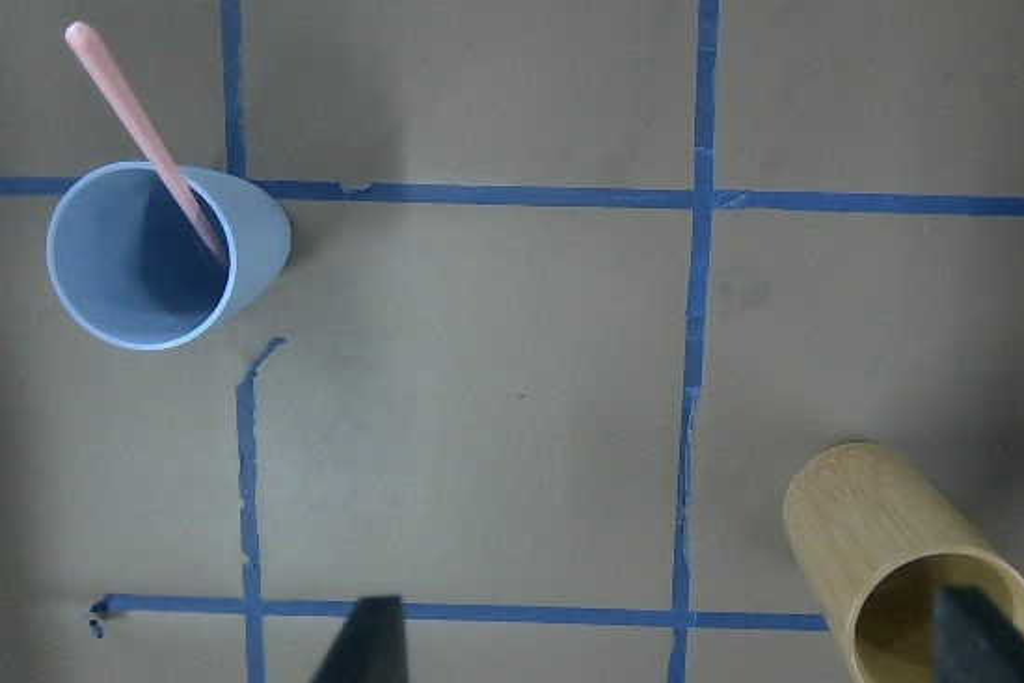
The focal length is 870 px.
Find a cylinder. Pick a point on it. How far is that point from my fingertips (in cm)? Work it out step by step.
Where the fingertips would meet: at (663, 607), depth: about 16.0 cm
Cylinder: at (875, 536), depth: about 37.4 cm
Ahead = object depth - fingertip depth = 37.4 - 16.0 = 21.4 cm
Right of the fingertips: about 10.8 cm
Down from the fingertips: about 4.7 cm
Straight-line distance = sqrt(ahead^2 + right^2 + down^2) = sqrt(21.4^2 + 10.8^2 + 4.7^2) = 24.4 cm
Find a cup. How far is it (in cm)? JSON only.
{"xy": [134, 276], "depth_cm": 40.7}
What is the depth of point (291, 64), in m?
0.443
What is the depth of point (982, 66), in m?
0.438
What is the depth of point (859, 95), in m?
0.442
